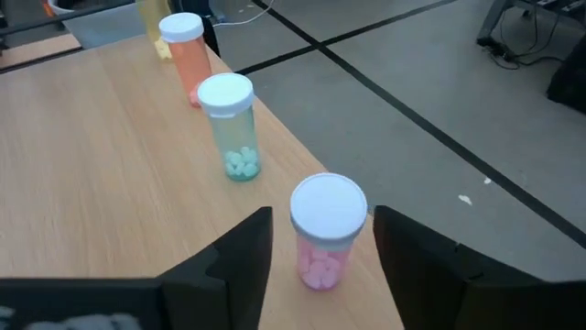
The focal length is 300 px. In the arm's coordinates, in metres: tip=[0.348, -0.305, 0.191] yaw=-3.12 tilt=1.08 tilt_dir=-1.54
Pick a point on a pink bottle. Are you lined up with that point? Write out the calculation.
Pink bottle: at (326, 228)
Where the gripper would land if lowered vertically: (323, 217)
Error right in the picture ~ 0.000 m
Error up in the picture ~ -0.011 m
Picture right, in the arm's axes = (cos(yaw), sin(yaw)) = (cos(-3.12), sin(-3.12)) = (-1.000, -0.022)
Picture up, in the arm's axes = (-sin(yaw), cos(yaw)) = (0.022, -1.000)
Move = error right * picture right + error up * picture up = 0.000 * (-1.000, -0.022) + (-0.011) * (0.022, -1.000) = (0.000, 0.011) m
New position = tip + move = (0.348, -0.305) + (0.000, 0.011) = (0.348, -0.294) m
Length of the move = sqrt(0.000**2 + 0.011**2) = 0.011 m
Lined up (within 0.02 m)? 0.011 < 0.02, so yes
